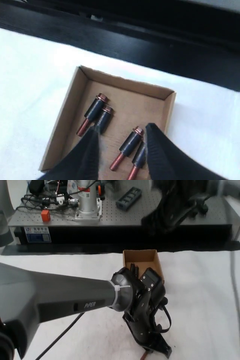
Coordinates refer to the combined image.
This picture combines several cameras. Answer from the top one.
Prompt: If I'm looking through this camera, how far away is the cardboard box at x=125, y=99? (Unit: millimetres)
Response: 300

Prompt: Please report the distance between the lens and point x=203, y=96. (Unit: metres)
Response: 0.293

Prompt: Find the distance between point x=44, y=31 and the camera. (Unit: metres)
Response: 0.325

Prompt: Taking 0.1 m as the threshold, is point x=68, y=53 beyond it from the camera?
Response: Yes

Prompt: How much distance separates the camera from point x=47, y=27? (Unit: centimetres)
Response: 32.7

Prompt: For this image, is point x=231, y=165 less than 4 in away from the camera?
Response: No

